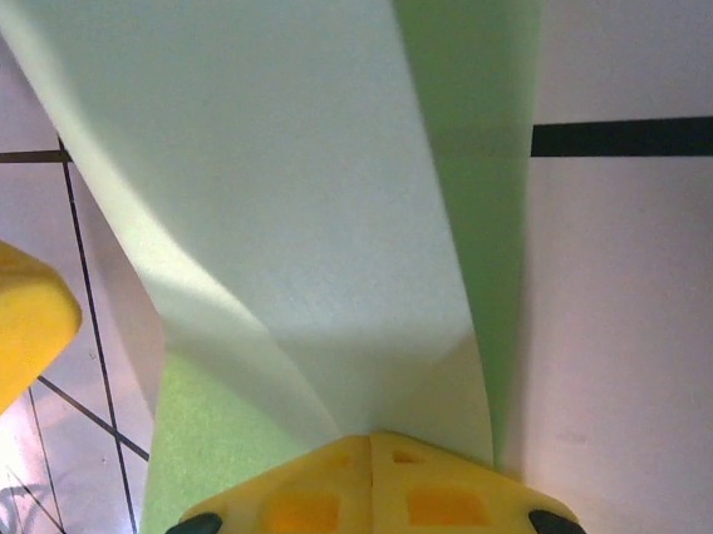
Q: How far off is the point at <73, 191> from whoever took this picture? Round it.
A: 16 centimetres
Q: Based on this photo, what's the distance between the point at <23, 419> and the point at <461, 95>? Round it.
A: 30 centimetres
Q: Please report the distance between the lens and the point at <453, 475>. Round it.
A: 7 centimetres
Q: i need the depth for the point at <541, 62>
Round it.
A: 6 centimetres
